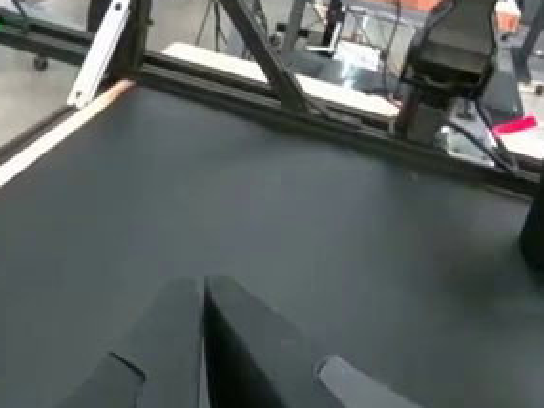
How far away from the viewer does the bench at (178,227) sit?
21.6 inches.
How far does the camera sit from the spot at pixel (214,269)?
20.1 inches, roughly.
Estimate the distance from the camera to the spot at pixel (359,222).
Approximately 24.8 inches.
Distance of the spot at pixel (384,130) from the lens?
About 31.7 inches from the camera.
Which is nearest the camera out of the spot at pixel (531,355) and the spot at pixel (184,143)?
That would be the spot at pixel (531,355).
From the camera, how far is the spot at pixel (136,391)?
About 2.5 inches.
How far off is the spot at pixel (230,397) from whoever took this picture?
Estimated at 3.4 inches.
